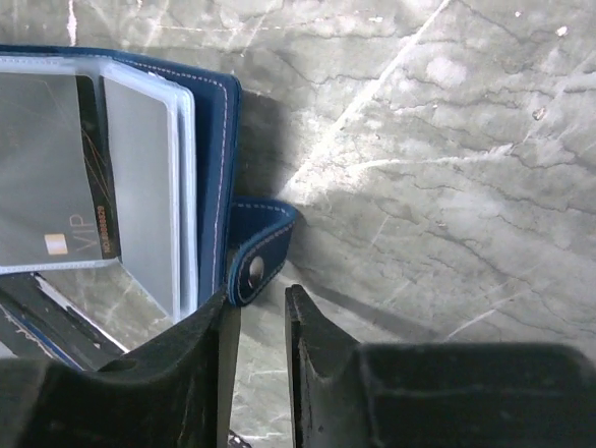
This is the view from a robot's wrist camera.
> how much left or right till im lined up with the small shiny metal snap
Left 4 millimetres
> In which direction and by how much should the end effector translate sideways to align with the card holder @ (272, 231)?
Right 1 millimetre
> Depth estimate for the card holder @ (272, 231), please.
131 millimetres
